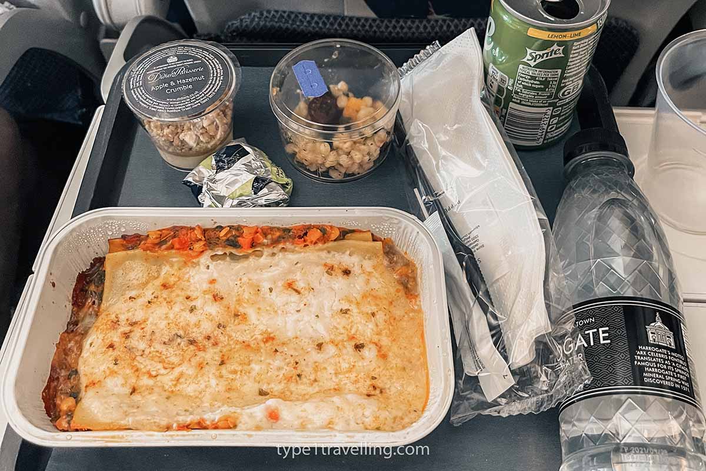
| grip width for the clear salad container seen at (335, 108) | 6.9 centimeters |
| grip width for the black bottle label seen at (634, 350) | 5.5 centimeters |
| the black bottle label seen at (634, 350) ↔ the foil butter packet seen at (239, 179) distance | 20.1 centimeters |
